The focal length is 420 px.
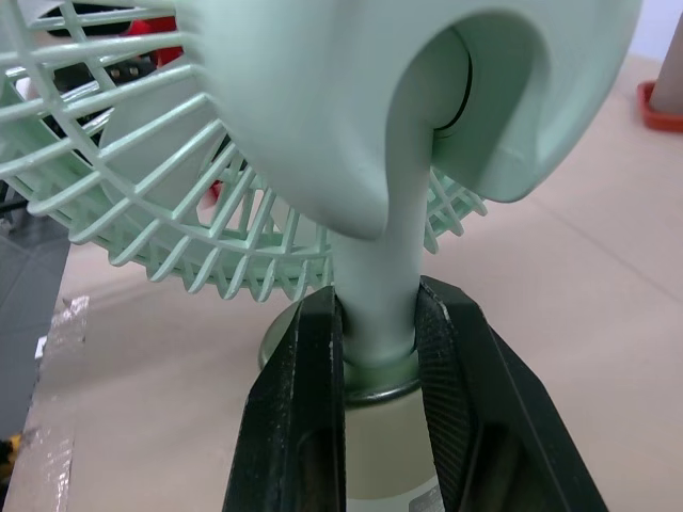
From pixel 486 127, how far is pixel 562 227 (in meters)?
0.313

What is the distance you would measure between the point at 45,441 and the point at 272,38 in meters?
0.264

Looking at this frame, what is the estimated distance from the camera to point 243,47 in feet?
0.163

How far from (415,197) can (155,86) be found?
46mm

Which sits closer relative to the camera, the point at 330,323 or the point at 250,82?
the point at 250,82

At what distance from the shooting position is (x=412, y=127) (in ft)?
0.198

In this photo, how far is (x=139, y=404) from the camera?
0.777ft

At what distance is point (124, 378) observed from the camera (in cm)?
25.3

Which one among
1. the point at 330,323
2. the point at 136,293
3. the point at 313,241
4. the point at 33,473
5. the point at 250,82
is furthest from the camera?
the point at 136,293

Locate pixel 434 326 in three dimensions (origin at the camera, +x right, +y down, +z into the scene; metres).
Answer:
(0.017, 0.013, 0.076)

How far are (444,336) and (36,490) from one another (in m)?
0.237

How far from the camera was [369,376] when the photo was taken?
9.1 cm

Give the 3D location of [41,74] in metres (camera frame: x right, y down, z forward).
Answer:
(-0.045, -0.027, 0.061)

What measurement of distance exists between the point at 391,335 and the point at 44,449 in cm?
23.1

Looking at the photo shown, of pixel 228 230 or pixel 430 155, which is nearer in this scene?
pixel 430 155

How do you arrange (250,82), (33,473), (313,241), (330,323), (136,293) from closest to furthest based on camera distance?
1. (250,82)
2. (330,323)
3. (313,241)
4. (33,473)
5. (136,293)

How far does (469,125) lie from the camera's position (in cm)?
6.2

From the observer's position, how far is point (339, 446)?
0.061 metres

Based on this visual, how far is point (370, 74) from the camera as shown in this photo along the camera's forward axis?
52 millimetres

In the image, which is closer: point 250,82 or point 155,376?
point 250,82

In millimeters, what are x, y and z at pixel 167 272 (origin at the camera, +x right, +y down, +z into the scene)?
(-35, 3, 83)

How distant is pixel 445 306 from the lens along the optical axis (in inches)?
2.93
